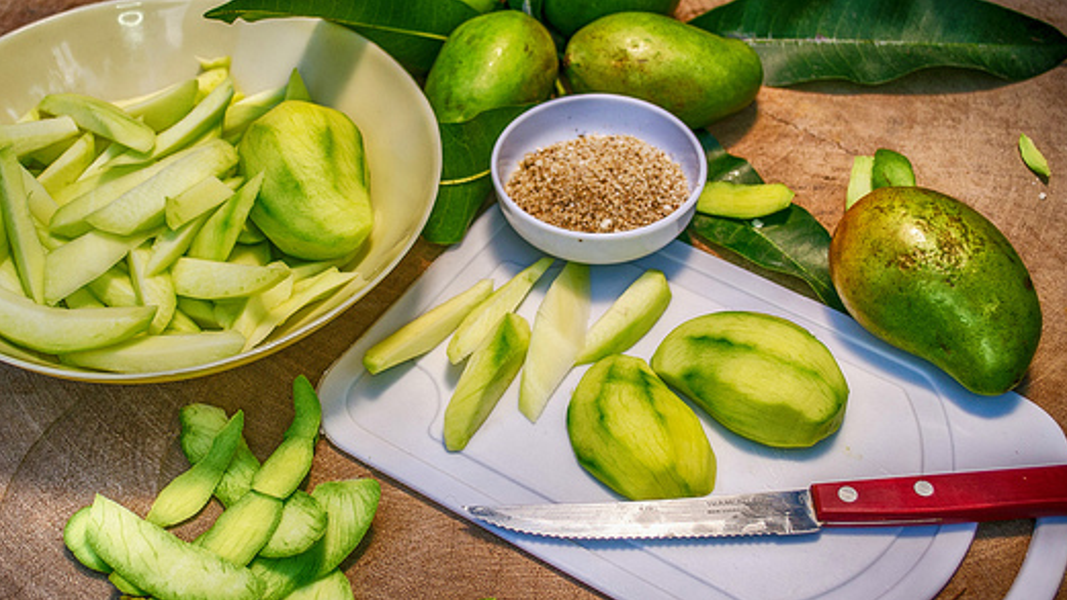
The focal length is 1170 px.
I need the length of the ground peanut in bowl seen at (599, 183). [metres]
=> 0.072 metres
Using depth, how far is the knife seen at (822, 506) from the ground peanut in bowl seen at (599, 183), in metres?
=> 0.155 metres
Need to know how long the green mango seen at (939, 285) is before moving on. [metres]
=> 0.083 metres
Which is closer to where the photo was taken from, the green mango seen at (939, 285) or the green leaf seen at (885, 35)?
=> The green mango
